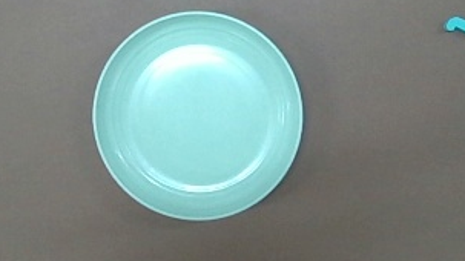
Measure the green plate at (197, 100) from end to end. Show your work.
Actual size ≈ 19.7 cm
Edges: (92, 116), (301, 116)
Apparent size = 301 - 92 = 209 px
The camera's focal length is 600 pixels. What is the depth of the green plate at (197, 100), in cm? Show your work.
Depth = focal length * actual size / apparent size = 600 * 19.7 / 209 = 56.6 cm
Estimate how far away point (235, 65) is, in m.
0.572
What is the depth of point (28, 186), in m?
0.595
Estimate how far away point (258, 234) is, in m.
0.588
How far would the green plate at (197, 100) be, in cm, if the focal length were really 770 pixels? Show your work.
Depth = focal length * actual size / apparent size = 770 * 19.7 / 209 = 72.6 cm
